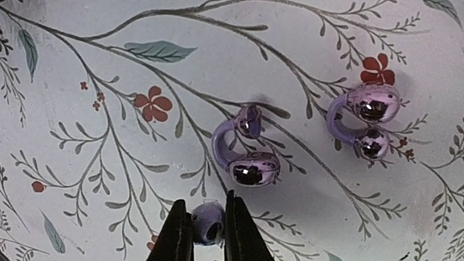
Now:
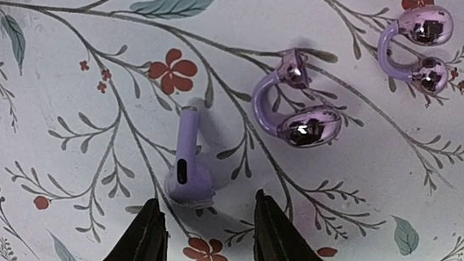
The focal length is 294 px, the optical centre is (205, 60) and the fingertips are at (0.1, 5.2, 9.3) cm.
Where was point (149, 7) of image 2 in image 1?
[139, 48]
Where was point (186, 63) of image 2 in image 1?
[164, 100]
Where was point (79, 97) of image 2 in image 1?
[77, 110]
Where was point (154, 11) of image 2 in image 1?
[143, 52]
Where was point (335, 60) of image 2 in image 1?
[288, 117]
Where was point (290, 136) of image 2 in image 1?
[234, 175]
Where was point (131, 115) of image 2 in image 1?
[117, 132]
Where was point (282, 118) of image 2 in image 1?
[235, 156]
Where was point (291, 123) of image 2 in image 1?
[237, 165]
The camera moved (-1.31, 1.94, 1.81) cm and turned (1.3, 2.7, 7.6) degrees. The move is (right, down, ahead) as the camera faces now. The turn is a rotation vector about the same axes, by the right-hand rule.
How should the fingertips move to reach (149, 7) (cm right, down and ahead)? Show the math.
In image 1: (139, 48)
Lens distortion: small
Corrected for the turn = (139, 48) rotated by (-1.3, -2.7, -7.6) degrees = (124, 64)
Parallax in y = 64 - 7 = 57 px
Pixels from centre = 64 - 60 = 4 px
Depth = (focal length * move down - pixels from centre * move ahead) / parallax = (294 * 1.94 - 4 * 1.81) / 57 = (570.36 - 7.24) / 57 = 563.12 / 57 = 9.9 cm
Right of the camera = (x - centre x) * depth / focal length = (149 - 205) * 9.9 / 294 = -1.9 cm
Down from the camera = (y - centre y) * depth / focal length = (7 - 60) * 9.9 / 294 = -1.8 cm
Offset = (right, down, depth) - fingertips = (-1.9, -1.8, 9.9) - (0.1, 5.2, 9.3) = (-2.0, -7.0, 0.6) cm
Would closing now pinch that exact spot? no
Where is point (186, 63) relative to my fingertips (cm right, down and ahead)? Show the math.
In image 1: (164, 100)
Lens distortion: small
Corrected for the turn = (164, 100) rotated by (-1.3, -2.7, -7.6) degrees = (156, 113)
Parallax in y = 113 - 63 = 50 px
Pixels from centre = 113 - 60 = 53 px
Depth = (focal length * move down - pixels from centre * move ahead) / parallax = (294 * 1.94 - 53 * 1.81) / 50 = (570.36 - 95.93) / 50 = 474.43 / 50 = 9.5 cm
Right of the camera = (x - centre x) * depth / focal length = (186 - 205) * 9.5 / 294 = -0.6 cm
Down from the camera = (y - centre y) * depth / focal length = (63 - 60) * 9.5 / 294 = 0.1 cm
Offset = (right, down, depth) - fingertips = (-0.6, 0.1, 9.5) - (0.1, 5.2, 9.3) = (-0.7, -5.1, 0.2) cm
Would closing now pinch that exact spot? no
